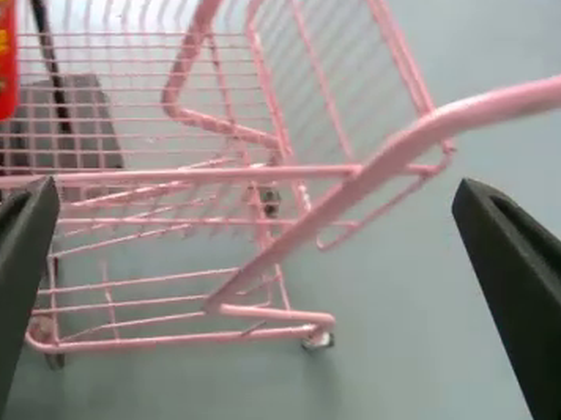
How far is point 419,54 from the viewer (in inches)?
66.98

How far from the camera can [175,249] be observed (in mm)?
1119

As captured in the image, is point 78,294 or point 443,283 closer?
point 78,294

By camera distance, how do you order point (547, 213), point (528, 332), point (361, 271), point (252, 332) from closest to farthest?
point (528, 332) < point (252, 332) < point (361, 271) < point (547, 213)

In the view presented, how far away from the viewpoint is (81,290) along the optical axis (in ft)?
3.322

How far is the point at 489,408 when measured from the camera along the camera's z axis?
1189mm

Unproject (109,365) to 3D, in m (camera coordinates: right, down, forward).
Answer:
(-0.346, 0.317, 1.015)

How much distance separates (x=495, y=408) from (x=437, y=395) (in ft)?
0.442

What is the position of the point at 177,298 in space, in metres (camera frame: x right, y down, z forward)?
(-0.211, 0.181, 1.040)

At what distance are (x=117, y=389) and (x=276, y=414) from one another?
327mm

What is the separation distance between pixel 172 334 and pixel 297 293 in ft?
0.976

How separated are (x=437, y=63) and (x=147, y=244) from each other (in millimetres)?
1111

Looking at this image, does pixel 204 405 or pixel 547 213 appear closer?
pixel 204 405

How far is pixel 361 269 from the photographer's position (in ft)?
4.094

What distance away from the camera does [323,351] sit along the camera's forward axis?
1143 mm

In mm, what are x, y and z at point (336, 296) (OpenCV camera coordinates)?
(123, 198, 1201)

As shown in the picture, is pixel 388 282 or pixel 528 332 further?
pixel 388 282

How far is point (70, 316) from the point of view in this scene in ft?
3.220

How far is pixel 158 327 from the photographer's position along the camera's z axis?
40.81 inches

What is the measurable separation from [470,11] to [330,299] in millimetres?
1209

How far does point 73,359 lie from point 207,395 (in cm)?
28.1

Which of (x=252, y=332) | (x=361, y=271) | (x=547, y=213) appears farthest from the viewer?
(x=547, y=213)

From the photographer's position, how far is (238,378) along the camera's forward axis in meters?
1.073
